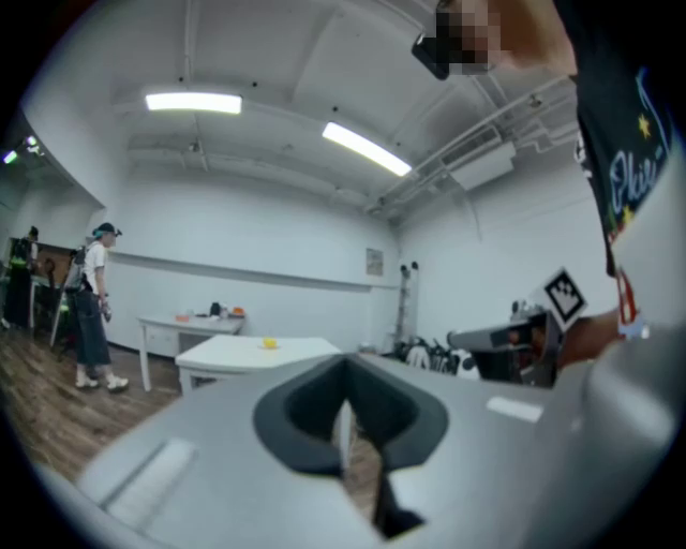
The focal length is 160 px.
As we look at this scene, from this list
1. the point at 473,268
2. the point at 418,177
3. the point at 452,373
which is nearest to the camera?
the point at 452,373

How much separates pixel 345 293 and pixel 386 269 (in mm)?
1077

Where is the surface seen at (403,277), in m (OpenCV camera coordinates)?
(1.273, 0.060, 3.326)

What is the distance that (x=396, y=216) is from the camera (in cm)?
349.5

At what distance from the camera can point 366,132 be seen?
5.944 feet

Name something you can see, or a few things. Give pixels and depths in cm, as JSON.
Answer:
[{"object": "cob", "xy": [268, 344], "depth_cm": 89.2}]

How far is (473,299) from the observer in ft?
6.77

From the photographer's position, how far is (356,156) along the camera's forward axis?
7.208 ft

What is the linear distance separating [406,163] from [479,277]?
1932mm

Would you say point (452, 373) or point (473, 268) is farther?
point (473, 268)

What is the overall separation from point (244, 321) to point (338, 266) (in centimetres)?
173.8

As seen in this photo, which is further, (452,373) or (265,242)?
(265,242)

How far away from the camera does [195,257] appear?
5.925 ft

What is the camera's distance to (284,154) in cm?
213.7

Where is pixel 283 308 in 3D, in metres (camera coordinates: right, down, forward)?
(-0.939, 0.529, 2.402)

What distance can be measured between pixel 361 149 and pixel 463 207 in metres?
1.98

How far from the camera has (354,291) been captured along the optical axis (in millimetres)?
3040

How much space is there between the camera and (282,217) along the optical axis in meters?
2.48
